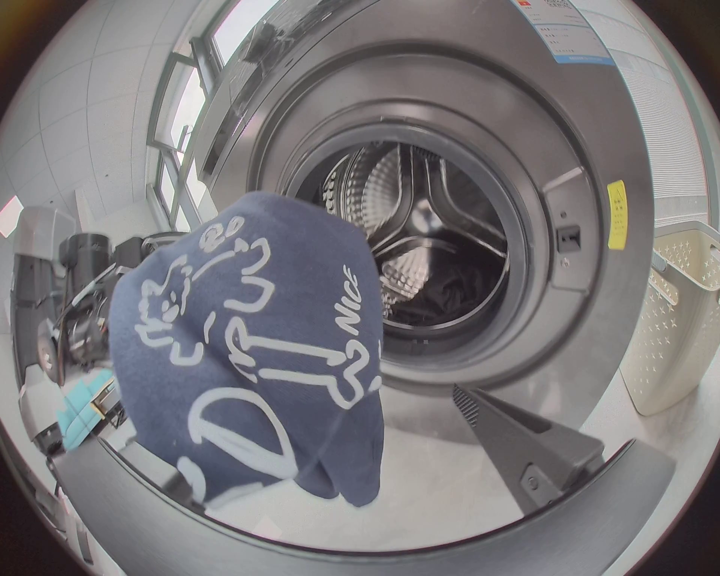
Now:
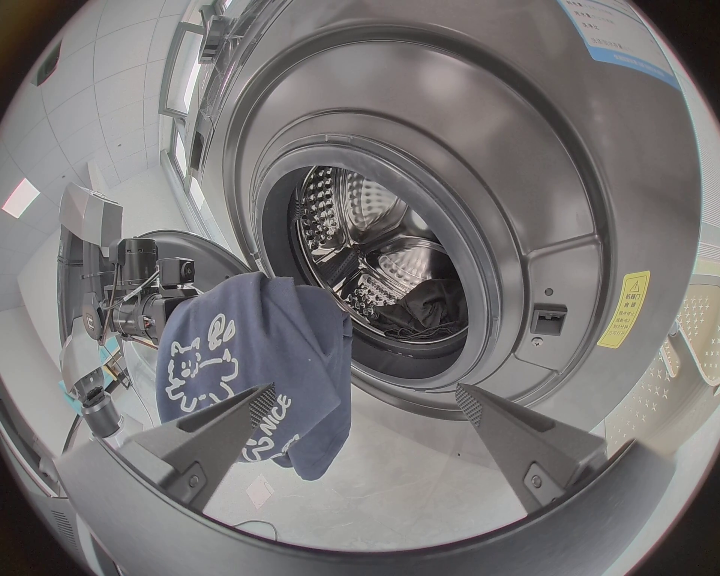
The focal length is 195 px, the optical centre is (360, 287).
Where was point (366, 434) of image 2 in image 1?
[393, 448]
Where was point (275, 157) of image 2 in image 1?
[319, 141]
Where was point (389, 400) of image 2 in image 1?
[424, 392]
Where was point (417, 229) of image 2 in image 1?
[419, 232]
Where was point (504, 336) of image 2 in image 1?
[540, 263]
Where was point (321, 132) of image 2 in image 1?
[372, 116]
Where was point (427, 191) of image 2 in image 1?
[465, 151]
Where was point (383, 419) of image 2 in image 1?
[410, 427]
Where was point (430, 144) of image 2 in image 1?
[463, 119]
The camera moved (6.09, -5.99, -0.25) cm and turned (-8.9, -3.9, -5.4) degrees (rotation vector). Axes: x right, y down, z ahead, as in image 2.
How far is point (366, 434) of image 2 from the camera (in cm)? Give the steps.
In image 1: (393, 448)
Lens distortion: too large to triangulate
Depth ≈ 47.9 cm
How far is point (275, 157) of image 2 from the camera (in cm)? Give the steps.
In image 1: (319, 141)
Lens distortion: too large to triangulate
Depth ≈ 14.9 cm
